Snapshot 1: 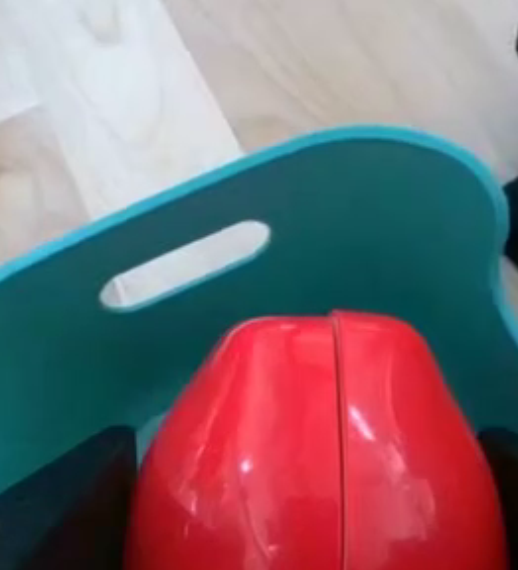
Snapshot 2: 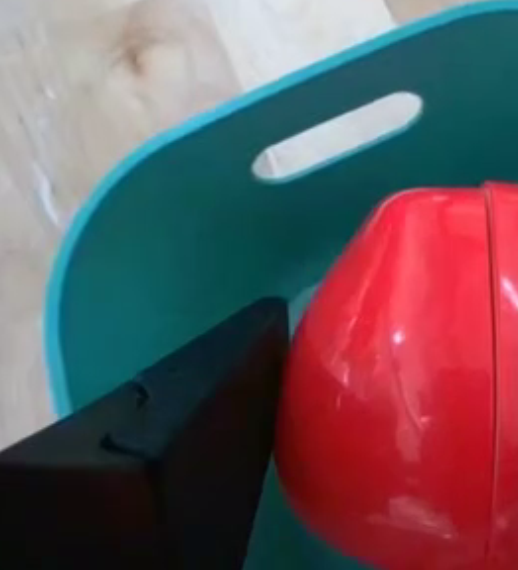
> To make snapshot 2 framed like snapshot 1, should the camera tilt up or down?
Up
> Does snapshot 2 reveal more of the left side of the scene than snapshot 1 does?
Yes
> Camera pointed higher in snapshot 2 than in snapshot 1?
No
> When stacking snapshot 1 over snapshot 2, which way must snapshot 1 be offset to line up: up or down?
Up
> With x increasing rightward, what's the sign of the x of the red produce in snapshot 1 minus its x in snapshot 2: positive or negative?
Negative
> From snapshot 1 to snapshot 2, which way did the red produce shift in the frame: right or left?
Right
